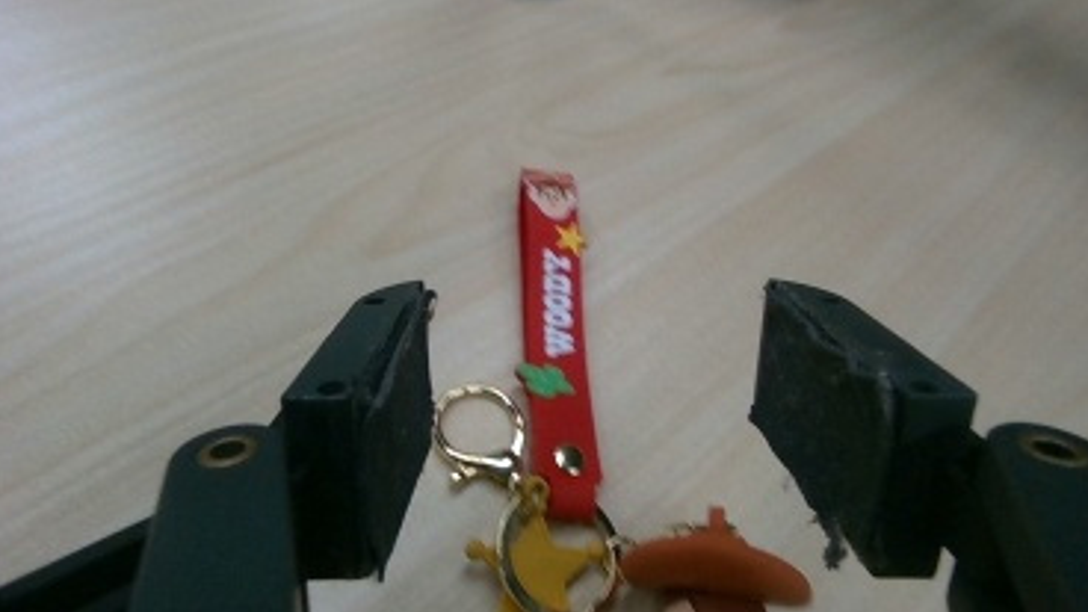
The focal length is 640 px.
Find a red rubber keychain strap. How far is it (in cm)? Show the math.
Position in the image: (551, 374)
Edges: (525, 346), (584, 342)
Apparent span = sqrt((584 - 525)^2 + (346 - 342)^2) = 59 px
Real span: about 1.6 cm
Distance = focal length * real span / apparent span = 640 * 1.6 / 59 = 17.4 cm
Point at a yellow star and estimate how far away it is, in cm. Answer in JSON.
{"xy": [572, 240], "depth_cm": 19.1}
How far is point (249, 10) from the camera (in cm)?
25.6
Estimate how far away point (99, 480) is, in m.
0.140
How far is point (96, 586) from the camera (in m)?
0.060
